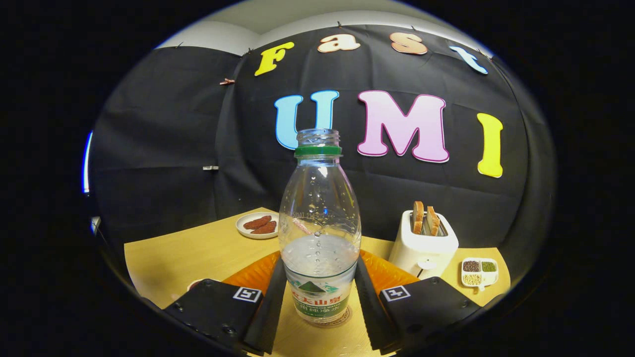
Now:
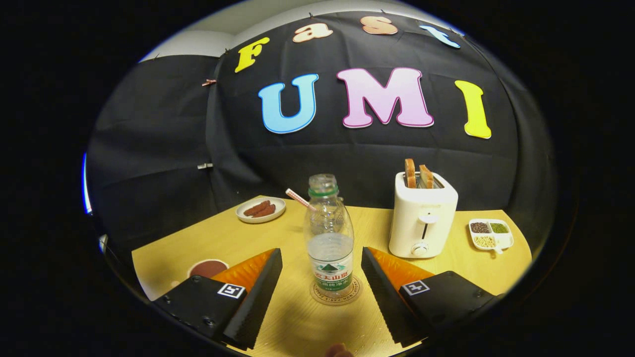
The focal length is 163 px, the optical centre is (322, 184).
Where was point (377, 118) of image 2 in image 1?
[392, 148]
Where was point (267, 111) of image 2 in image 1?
[281, 123]
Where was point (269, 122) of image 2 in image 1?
[282, 135]
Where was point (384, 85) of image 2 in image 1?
[405, 113]
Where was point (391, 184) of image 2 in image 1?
[396, 218]
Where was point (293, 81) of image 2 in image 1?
[313, 95]
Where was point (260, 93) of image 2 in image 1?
[276, 103]
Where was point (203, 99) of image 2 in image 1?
[218, 99]
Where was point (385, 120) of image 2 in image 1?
[400, 151]
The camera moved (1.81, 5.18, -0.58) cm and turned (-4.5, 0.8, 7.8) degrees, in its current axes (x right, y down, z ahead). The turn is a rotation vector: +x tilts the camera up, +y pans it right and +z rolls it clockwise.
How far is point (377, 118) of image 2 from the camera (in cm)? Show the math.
Same point in image 1: (392, 148)
Lens distortion: too large to triangulate
Estimated depth ≈ 51.0 cm
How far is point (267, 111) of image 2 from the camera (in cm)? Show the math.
Same point in image 1: (281, 123)
Lens distortion: too large to triangulate
Estimated depth ≈ 69.1 cm
